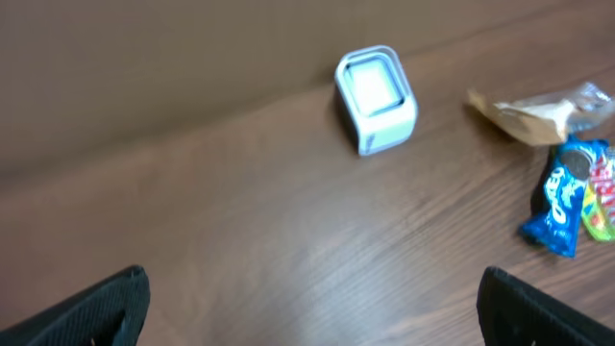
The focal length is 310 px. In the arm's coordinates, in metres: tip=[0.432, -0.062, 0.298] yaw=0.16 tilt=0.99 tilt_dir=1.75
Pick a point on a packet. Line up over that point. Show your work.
Packet: at (552, 229)
Spot straight below the gripper: (314, 338)
Offset right in the image: about 0.290 m
Offset up in the image: about 0.117 m
Image right, in the arm's axes = (cos(yaw), sin(yaw)) = (cos(0.16), sin(0.16)) = (0.987, 0.159)
Image up, in the arm's axes = (-sin(yaw), cos(yaw)) = (-0.159, 0.987)
Move = offset right * image right + offset up * image up = 0.290 * (0.987, 0.159) + 0.117 * (-0.159, 0.987) = (0.268, 0.162) m
Target = tip + move = (0.432, -0.062) + (0.268, 0.162) = (0.700, 0.100) m
Distance to move = sqrt(0.268^2 + 0.162^2) = 0.313 m
Lined up already (within 0.02 m)? 0.313 >= 0.02, so no
